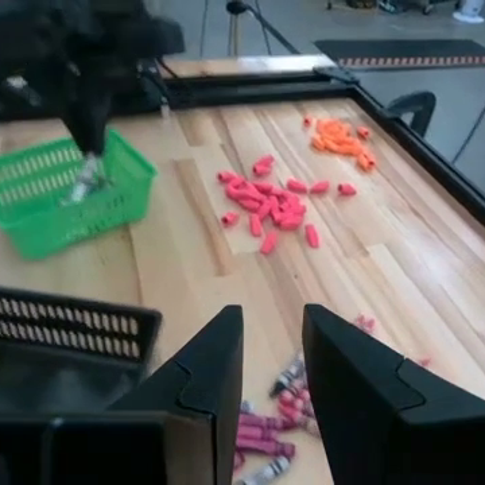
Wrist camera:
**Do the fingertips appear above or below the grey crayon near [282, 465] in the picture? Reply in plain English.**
The fingertips appear above the grey crayon near [282, 465] in the picture.

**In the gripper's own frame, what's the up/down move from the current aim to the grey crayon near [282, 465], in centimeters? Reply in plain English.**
Measured in the wrist cam image, the grey crayon near [282, 465]'s vertical distance from the end effector's aim line is 18.1 cm down.

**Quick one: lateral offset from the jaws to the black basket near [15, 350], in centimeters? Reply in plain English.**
Compared with the fingertips, the black basket sits off to the side by 18.4 cm left.

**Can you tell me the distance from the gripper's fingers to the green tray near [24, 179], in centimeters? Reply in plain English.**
The gap between the jaw tips and the green tray is about 42.6 cm.

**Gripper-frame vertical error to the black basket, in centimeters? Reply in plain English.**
In the eye-in-hand camera, the up/down gap between the gripper's aim and the black basket is 13.9 cm down.

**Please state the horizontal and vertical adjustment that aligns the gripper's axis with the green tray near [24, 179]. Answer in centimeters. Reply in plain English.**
Aligning the claw with the green tray near [24, 179] in the end effector's frame takes 23.4 cm left and 3.9 cm down.

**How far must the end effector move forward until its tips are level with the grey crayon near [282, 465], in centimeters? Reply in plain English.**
Measured along the approach axis, the fingertips are short of the grey crayon near [282, 465] by 12.3 cm.

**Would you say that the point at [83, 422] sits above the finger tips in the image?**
No.

